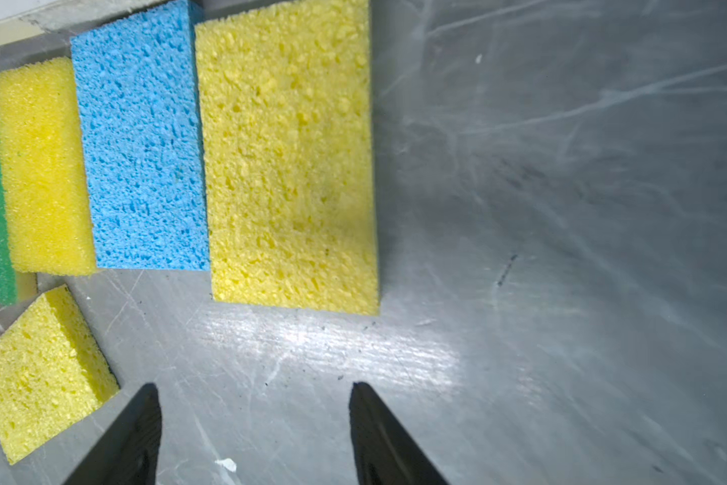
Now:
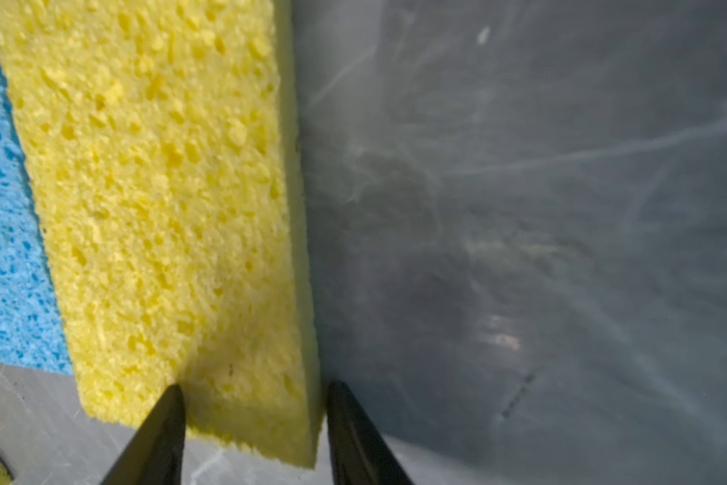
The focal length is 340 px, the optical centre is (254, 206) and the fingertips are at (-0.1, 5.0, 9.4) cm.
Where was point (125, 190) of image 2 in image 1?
[269, 141]
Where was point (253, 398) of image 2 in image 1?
[340, 270]
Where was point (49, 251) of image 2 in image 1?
[208, 182]
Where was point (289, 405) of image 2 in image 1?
[364, 271]
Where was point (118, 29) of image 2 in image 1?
[277, 51]
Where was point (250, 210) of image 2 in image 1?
[348, 148]
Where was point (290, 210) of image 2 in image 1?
[372, 147]
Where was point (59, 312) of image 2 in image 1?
[207, 224]
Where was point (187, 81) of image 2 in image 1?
[316, 78]
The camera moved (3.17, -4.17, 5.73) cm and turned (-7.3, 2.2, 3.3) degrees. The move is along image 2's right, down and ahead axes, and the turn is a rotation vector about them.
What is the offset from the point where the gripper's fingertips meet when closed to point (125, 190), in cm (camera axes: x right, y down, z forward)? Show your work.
In image 1: (269, 141)
Lens distortion: small
Corrected for the turn = (269, 141) rotated by (7.3, -2.2, -3.3) degrees = (251, 94)
Parallax in x = 251 - 125 = 126 px
Pixels from centre = 251 - 254 = -3 px
Depth = (focal length × move right - pixels from centre × move ahead) / parallax = (340 × 3.17 - (-3) × 5.73) / 126 = (1077.8 - (-17.19)) / 126 = 1094.99 / 126 = 8.7 cm
Right of the camera = (x - centre x) × depth / focal length = (125 - 254) × 8.7 / 340 = -3.3 cm
Down from the camera = (y - centre y) × depth / focal length = (190 - 206) × 8.7 / 340 = -0.4 cm
From the fingertips = (right, down, depth) - fingertips = (-3.3, -0.4, 8.7) - (-0.1, 5.0, 9.4) = (-3.2, -5.4, -0.7) cm
Between the fingers? no
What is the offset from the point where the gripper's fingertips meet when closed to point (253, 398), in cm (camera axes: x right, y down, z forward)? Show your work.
In image 1: (340, 270)
Lens distortion: small
Corrected for the turn = (340, 270) rotated by (7.3, -2.2, -3.3) degrees = (327, 221)
Parallax in y = 221 - 398 = -177 px
Pixels from centre = 221 - 206 = 15 px
Depth = (focal length × move down - pixels from centre × move ahead) / parallax = (340 × (-4.17) - 15 × 5.73) / (-177) = (-1417.8 - 85.95) / (-177) = -1503.75 / (-177) = 8.5 cm
Right of the camera ≈ 0.0 cm
Down from the camera ≈ 4.5 cm
From the fingertips = (right, down, depth) - fingertips = (0.0, 4.5, 8.5) - (-0.1, 5.0, 9.4) = (0.1, -0.5, -0.9) cm
Between the fingers? yes
